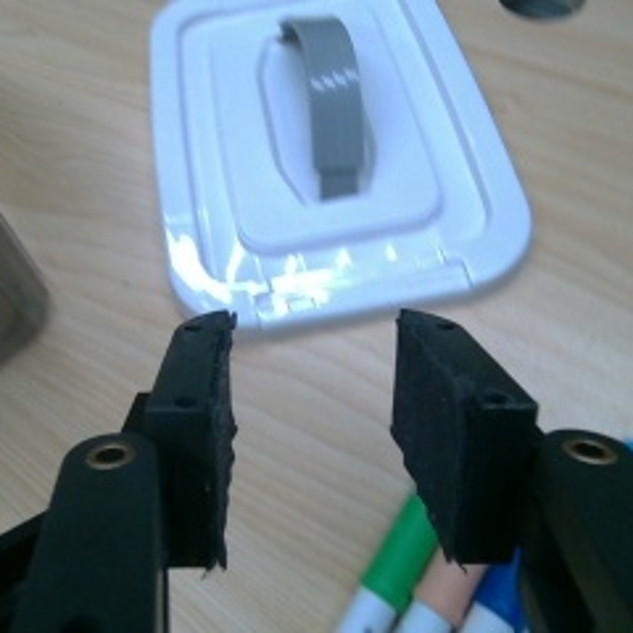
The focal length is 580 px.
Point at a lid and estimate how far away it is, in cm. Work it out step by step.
Pixel: (346, 209)
Opposite edges: (160, 171), (498, 137)
Span in pixels = √((498 − 160)² + (171 − 137)²) = 340 px
True span ≈ 16.8 cm
Distance = focal length × true span ÷ span in pixels = 580 × 16.8 ÷ 340 = 28.7 cm
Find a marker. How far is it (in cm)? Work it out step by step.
Pixel: (381, 600)
Opposite edges: (374, 562), (413, 582)
Span in pixels = √((413 − 374)² + (582 − 562)²) = 44 px
True span ≈ 1.5 cm
Distance = focal length × true span ÷ span in pixels = 580 × 1.5 ÷ 44 = 19.8 cm
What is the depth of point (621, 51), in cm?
31.0
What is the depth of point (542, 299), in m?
0.25
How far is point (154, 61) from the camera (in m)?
0.33
